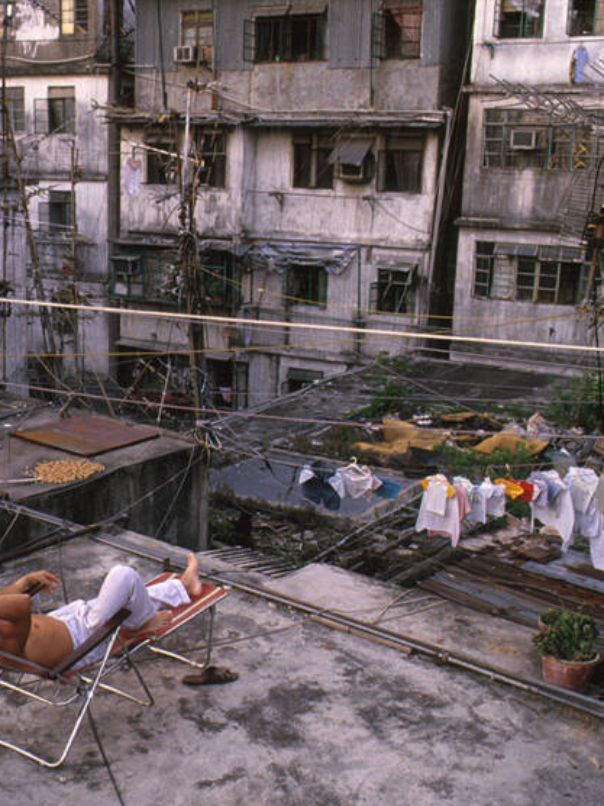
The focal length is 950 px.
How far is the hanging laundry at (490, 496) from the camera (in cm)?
974.2
